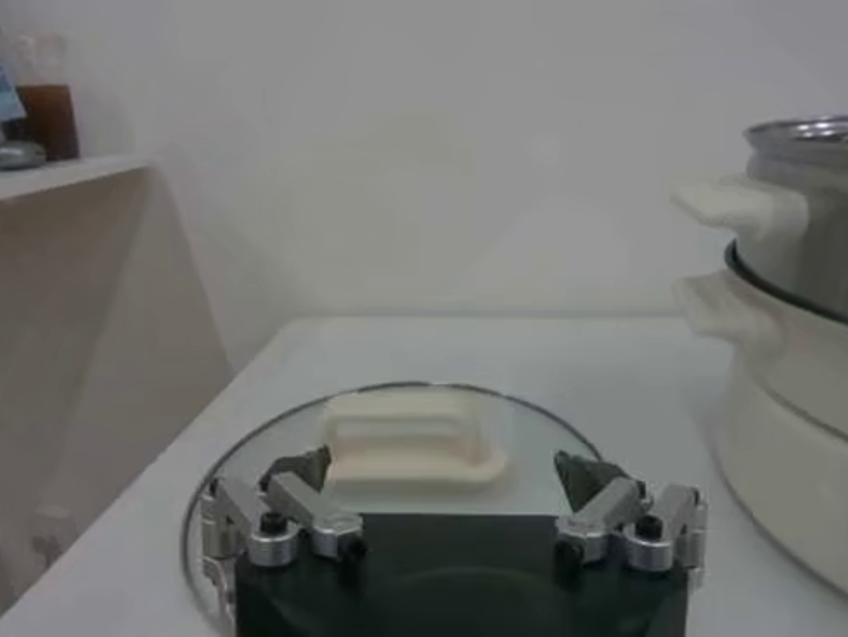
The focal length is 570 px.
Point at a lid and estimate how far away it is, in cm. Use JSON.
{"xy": [464, 430], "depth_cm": 36.1}
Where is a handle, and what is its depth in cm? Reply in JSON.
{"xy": [741, 205], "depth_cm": 27.0}
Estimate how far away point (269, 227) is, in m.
0.687
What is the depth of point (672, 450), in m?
0.414
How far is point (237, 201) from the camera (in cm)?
68.2
